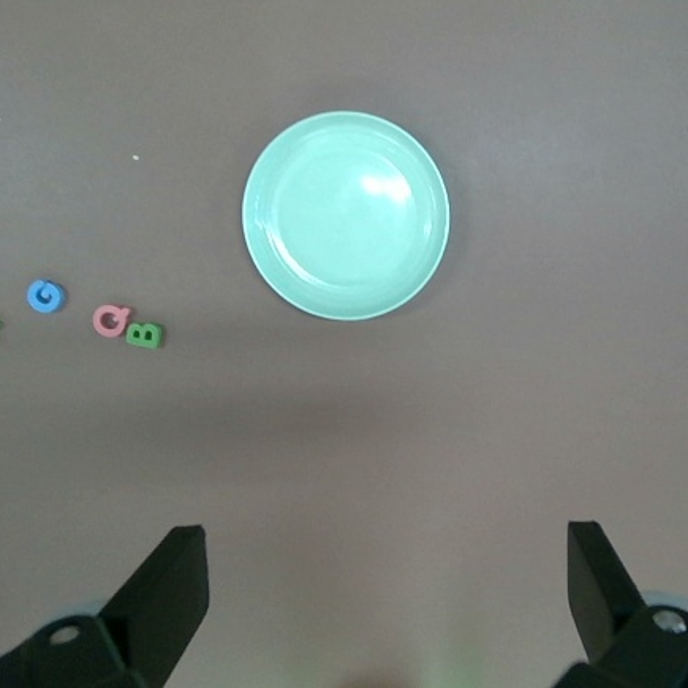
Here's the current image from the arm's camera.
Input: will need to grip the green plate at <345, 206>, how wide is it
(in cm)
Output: 19.8 centimetres
